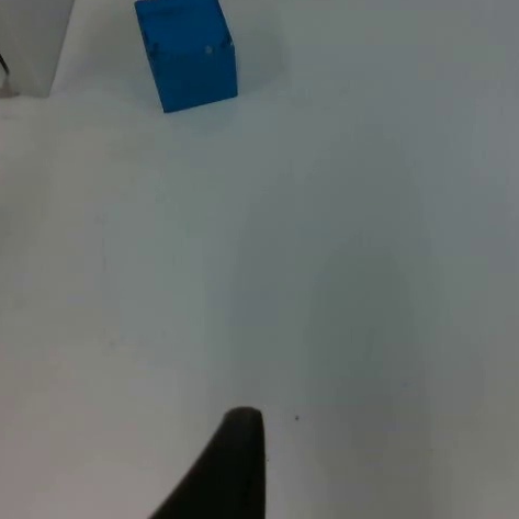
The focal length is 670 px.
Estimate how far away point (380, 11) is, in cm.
46.0
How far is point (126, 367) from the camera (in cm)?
36.1
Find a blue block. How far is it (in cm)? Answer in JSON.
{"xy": [189, 44], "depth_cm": 38.5}
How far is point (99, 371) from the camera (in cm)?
36.0
